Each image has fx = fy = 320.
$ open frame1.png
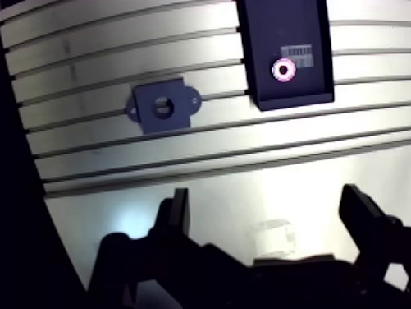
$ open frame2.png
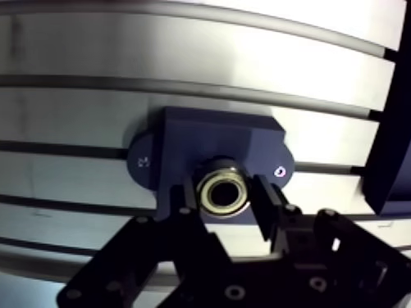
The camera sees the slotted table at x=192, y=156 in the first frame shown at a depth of 52.8 centimetres.
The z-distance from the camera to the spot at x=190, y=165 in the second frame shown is 19.4 centimetres.
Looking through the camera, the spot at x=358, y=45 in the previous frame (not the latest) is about 45.9 centimetres away.
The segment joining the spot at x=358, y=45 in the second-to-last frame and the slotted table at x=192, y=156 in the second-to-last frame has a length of 34.1 centimetres.
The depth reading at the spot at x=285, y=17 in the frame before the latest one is 43.8 centimetres.
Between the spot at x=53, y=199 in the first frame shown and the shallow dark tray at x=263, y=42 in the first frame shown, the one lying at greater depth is the spot at x=53, y=199 in the first frame shown.
